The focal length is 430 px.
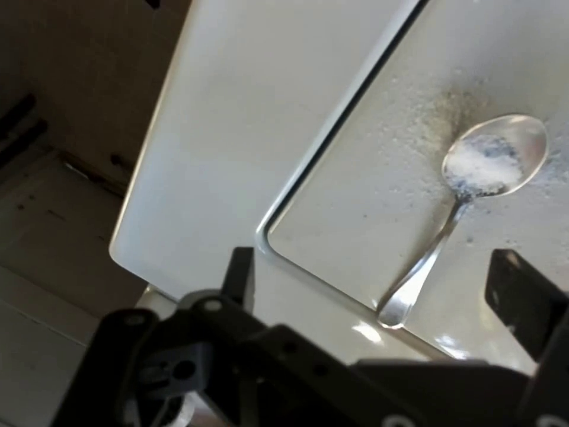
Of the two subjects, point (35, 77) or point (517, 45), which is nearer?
point (517, 45)

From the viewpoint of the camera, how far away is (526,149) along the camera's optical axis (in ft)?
0.559

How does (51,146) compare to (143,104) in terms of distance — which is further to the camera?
(51,146)

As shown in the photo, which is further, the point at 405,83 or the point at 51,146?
the point at 51,146

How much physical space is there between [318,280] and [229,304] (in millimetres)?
166

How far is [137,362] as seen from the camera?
93mm

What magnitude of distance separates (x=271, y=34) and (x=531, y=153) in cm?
11.7

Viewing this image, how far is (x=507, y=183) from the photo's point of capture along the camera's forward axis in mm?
192

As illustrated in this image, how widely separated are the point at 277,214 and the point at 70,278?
4.647ft

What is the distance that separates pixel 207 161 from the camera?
23.9 centimetres

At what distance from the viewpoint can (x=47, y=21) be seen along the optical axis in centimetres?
131.6

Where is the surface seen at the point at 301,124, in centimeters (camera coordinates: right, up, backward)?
(0.8, 4.3, -21.1)

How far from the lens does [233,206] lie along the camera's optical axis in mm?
256

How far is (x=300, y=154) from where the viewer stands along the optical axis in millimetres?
221

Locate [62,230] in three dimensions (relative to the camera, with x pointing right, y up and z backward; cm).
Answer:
(-79.3, -6.3, -156.3)

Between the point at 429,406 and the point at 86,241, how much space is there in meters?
1.671

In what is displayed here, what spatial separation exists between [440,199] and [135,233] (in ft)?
0.638

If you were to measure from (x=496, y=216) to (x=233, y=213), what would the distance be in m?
0.142

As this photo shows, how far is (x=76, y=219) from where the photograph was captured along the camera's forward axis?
1.616 meters

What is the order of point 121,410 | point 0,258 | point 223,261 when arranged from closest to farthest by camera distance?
point 121,410, point 223,261, point 0,258

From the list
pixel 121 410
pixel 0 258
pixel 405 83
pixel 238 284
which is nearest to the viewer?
pixel 121 410

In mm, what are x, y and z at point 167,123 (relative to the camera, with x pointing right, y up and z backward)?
(-62, 47, -230)

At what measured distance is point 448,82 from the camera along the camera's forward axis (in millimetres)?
179
